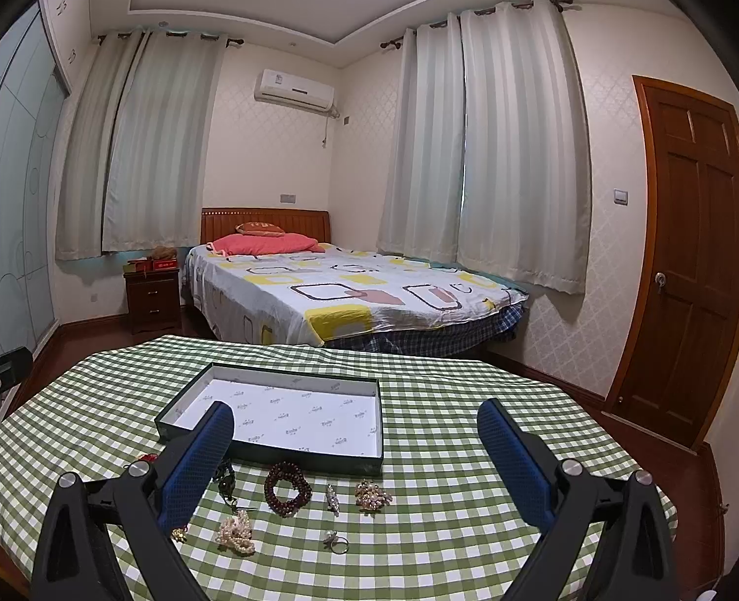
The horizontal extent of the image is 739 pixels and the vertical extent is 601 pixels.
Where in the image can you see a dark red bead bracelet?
(286, 488)

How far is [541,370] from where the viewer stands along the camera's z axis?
5.413ft

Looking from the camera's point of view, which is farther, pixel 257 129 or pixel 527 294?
pixel 257 129

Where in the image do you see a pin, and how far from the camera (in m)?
(331, 498), 0.295 m

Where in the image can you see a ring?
[337, 542]

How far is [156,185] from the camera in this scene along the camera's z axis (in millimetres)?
1931

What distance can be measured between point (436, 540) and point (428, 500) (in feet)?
0.213

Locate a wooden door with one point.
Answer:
(681, 278)

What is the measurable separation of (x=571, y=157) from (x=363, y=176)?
1.973 metres

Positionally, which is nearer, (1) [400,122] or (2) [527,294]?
(2) [527,294]

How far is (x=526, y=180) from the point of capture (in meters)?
1.540

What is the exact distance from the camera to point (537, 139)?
1431 mm

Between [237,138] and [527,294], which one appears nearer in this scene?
[527,294]

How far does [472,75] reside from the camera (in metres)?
1.643

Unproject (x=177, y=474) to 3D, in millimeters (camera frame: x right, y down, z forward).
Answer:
(-54, 48, 61)

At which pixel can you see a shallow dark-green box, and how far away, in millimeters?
[273, 457], 337 millimeters

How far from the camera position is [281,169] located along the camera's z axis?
9.191 ft

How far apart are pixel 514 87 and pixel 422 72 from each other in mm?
856

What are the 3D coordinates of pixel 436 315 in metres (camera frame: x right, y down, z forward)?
(0.260, 0.057, 1.152)

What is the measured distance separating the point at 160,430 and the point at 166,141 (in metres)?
2.602

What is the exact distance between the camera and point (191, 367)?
0.565 m

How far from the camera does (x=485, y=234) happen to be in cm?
182.8
